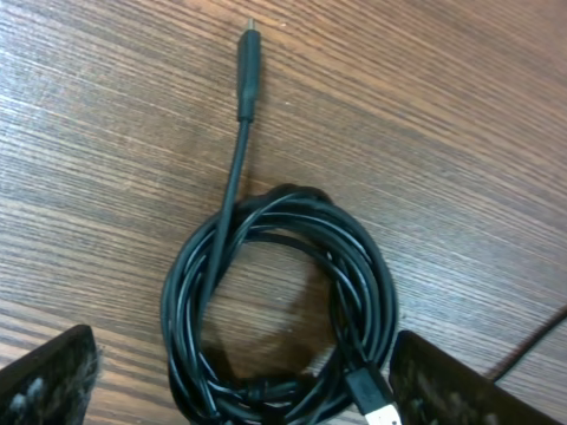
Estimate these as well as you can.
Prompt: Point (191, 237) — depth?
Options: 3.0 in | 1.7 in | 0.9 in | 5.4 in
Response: 5.4 in

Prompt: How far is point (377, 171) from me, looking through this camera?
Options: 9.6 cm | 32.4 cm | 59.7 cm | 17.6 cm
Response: 17.6 cm

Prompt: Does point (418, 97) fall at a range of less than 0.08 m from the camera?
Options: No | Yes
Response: No

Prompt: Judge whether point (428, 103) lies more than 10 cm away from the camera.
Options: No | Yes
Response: Yes

